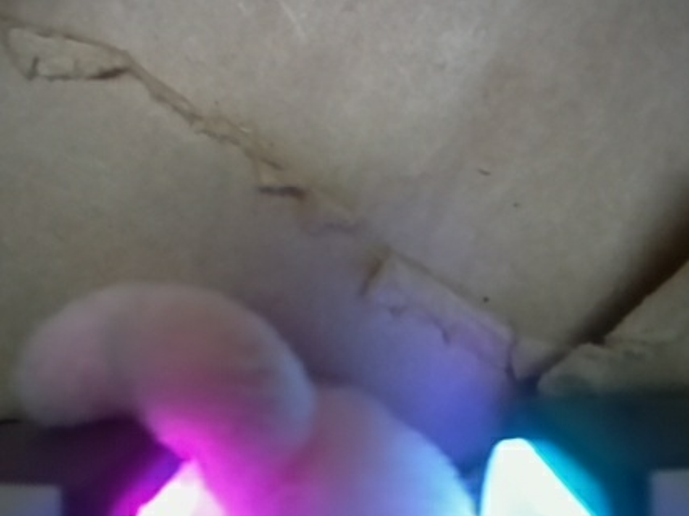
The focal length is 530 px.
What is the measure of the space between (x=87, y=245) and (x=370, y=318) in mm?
40

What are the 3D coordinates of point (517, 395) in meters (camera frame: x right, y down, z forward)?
(0.025, 0.020, 0.076)

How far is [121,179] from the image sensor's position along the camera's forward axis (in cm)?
7.0

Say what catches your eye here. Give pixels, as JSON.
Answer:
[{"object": "pink bunny", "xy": [329, 507]}]

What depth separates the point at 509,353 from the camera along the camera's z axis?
75 mm

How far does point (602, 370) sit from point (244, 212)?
54mm

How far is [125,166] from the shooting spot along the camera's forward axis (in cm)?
6.9

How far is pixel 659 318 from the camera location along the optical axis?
0.072 meters

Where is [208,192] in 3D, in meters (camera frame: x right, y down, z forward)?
(-0.018, -0.009, 0.070)

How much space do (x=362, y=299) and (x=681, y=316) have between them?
0.044m

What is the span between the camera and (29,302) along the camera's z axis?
7.2 centimetres

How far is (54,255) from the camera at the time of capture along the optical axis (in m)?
0.071

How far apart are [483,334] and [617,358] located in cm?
1.9

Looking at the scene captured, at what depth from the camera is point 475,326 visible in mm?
74

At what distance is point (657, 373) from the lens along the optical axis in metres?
0.074
